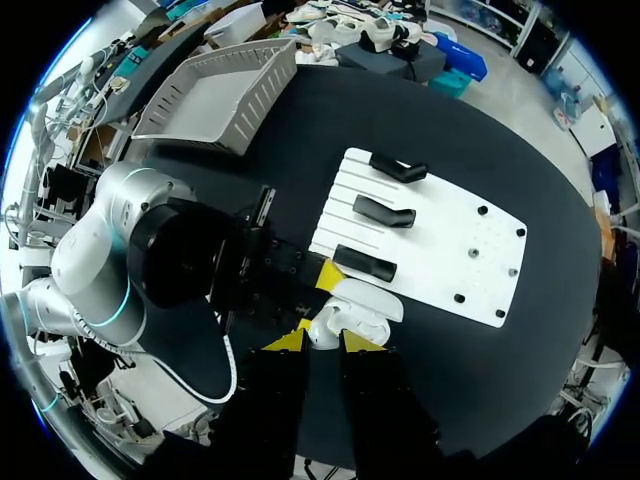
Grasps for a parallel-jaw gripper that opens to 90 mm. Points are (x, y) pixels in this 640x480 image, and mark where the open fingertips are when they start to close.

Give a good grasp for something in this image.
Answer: [[225, 317], [250, 324]]

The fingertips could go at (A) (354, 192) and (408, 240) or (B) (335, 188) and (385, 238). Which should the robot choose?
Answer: A

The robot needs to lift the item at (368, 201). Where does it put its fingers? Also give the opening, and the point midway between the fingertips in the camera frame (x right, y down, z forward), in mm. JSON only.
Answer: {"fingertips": [[376, 233], [387, 199]], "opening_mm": 43, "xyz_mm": [67, -41, 238]}

